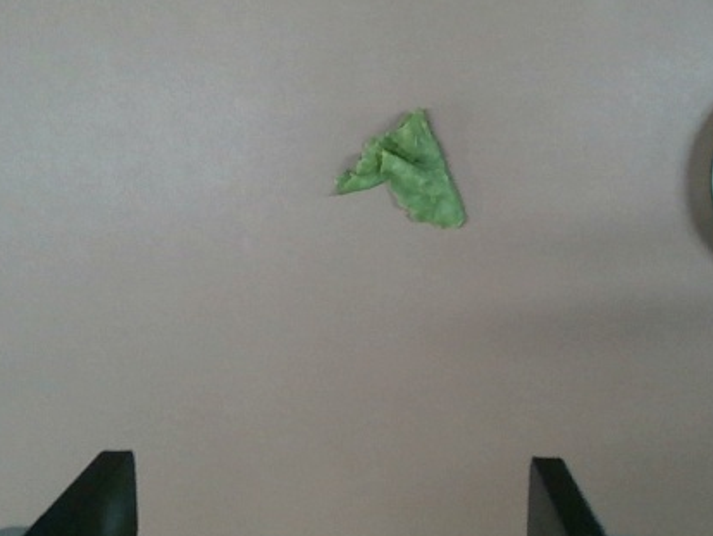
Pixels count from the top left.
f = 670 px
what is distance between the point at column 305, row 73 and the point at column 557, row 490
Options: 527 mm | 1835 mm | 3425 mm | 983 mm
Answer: 527 mm
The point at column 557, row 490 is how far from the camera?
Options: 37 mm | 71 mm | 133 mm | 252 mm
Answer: 133 mm
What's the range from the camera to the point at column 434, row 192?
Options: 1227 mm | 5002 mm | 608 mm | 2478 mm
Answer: 608 mm
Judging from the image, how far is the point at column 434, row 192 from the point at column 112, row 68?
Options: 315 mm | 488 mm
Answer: 315 mm
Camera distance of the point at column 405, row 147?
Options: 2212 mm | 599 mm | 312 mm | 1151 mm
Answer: 599 mm
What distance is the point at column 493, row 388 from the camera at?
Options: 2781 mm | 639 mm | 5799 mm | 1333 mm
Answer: 639 mm
